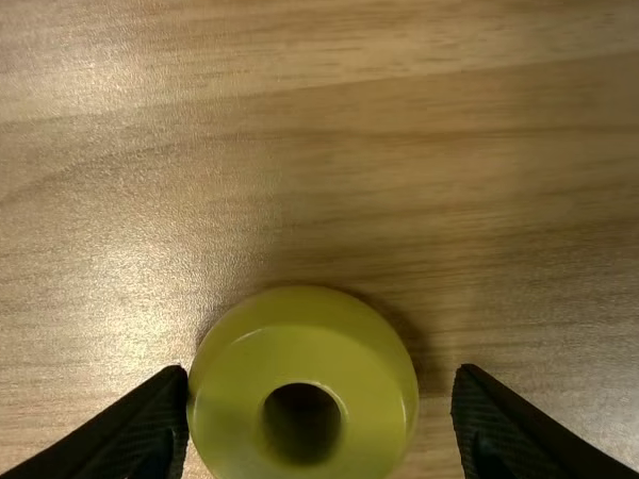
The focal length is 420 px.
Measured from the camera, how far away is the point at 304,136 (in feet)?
0.29

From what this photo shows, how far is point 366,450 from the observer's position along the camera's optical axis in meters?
0.08

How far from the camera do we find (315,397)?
0.10 metres

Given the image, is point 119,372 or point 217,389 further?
point 119,372

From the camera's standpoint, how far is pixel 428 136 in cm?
8.9

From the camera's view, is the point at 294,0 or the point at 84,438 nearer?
the point at 84,438

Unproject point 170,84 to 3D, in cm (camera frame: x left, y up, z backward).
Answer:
(3.2, 3.4, -8.9)

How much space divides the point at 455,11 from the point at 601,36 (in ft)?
0.10

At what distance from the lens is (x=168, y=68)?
0.290ft

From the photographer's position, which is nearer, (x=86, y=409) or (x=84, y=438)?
(x=84, y=438)

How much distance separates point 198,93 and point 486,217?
0.225 feet

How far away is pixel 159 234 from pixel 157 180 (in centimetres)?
1.2

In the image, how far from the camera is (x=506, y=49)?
3.34 inches

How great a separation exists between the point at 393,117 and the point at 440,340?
0.05 m

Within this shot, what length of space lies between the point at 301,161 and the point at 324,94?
0.01 metres

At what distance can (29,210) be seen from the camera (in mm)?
95

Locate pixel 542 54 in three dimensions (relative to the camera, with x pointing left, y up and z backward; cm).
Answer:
(-4.6, 3.8, -8.5)

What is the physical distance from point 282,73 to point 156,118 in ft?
0.10

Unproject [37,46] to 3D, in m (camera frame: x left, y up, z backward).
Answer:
(0.061, 0.042, -0.089)

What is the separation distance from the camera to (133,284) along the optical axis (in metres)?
0.10

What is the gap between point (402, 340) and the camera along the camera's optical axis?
0.10 meters
